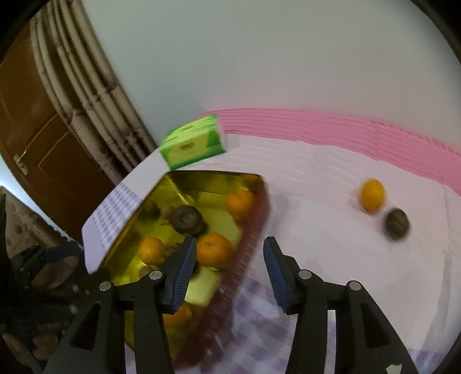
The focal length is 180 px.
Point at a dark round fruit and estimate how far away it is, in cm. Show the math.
Location: (186, 220)
Opposite edges: (179, 206), (194, 235)
Apparent size = √((194 - 179)² + (235 - 206)²) = 33 px
Real size ≈ 4.4 cm
Depth = focal length × real size / apparent size = 180 × 4.4 / 33 = 24.0 cm
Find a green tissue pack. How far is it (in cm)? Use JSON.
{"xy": [199, 139], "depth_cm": 33.2}
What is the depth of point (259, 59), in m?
0.34
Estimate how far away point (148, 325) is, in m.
0.04
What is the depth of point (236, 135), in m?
0.40
